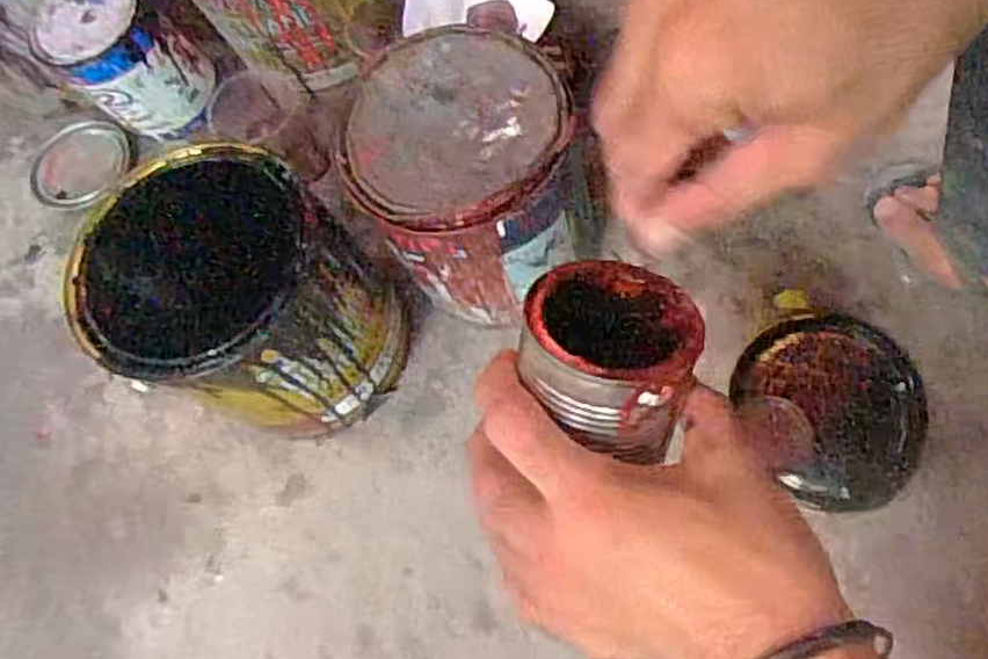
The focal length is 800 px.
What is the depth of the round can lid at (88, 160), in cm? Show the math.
Endpoints: (31, 165), (134, 165)
Actual size ≈ 9.8 cm
Size in the image = 134 − 31 = 103 px
Depth = focal length × actual size / size in the image = 800 × 9.8 / 103 = 76.1 cm
